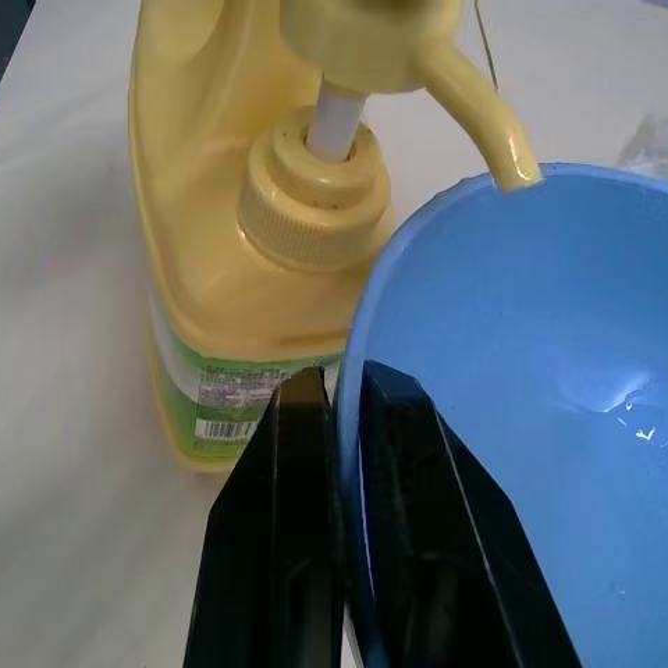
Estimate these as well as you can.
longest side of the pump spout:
1.0in
